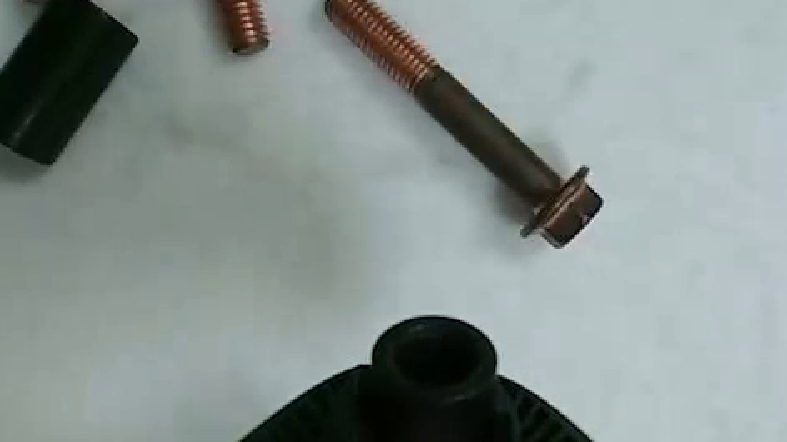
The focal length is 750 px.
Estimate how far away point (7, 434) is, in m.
0.166
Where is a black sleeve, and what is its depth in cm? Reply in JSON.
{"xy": [436, 414], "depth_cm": 11.8}
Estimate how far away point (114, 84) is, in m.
0.164
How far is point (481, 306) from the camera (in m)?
0.172
